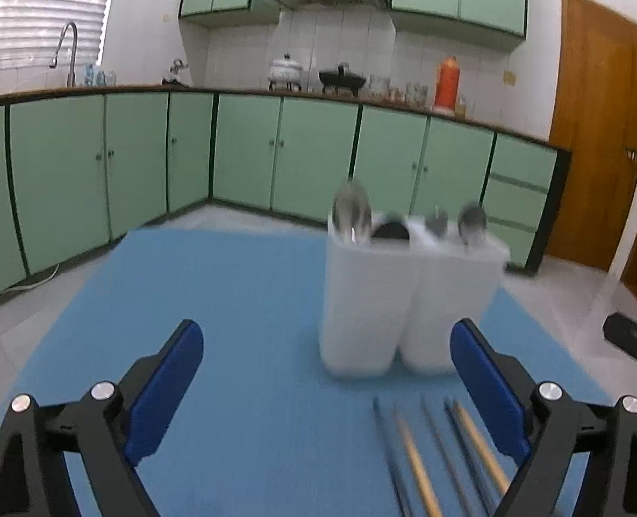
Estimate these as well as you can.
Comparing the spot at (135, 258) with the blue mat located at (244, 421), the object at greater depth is the spot at (135, 258).
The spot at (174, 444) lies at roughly 185 mm from the camera.
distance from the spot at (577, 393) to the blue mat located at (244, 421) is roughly 324 mm
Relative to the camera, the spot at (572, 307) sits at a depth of 1413 mm.
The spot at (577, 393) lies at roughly 245 mm from the camera.
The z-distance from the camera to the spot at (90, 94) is 1015 mm.
